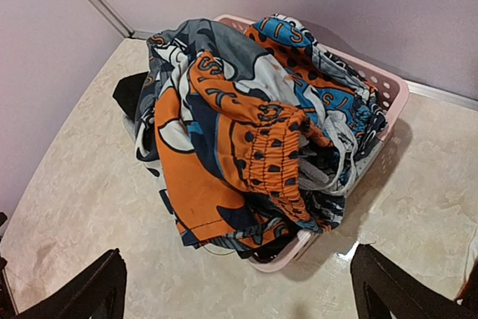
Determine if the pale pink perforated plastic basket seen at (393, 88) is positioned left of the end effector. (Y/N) N
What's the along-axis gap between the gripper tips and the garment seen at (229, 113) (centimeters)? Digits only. 9.0
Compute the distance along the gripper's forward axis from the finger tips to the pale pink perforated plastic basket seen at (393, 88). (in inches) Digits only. 6.7
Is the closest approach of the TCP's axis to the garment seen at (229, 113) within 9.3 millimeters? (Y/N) N
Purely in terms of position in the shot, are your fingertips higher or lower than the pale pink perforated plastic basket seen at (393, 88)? lower
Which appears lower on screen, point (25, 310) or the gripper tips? point (25, 310)
